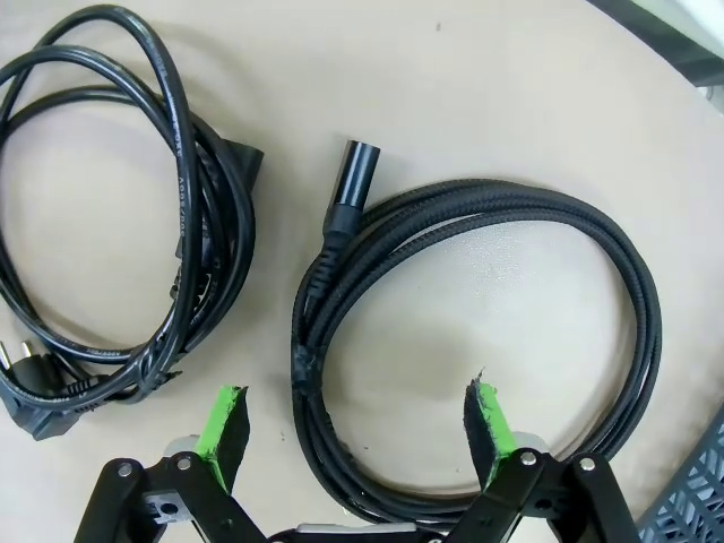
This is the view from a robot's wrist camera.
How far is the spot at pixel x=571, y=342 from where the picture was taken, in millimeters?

160 mm.

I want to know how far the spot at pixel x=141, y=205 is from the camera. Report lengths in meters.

0.145 m.

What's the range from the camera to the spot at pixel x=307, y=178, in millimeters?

143 mm.

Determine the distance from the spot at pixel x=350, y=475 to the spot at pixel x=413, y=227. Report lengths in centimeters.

10.7 cm.

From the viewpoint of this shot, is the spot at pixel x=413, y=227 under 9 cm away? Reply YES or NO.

NO.

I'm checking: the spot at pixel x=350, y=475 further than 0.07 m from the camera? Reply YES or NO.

YES.

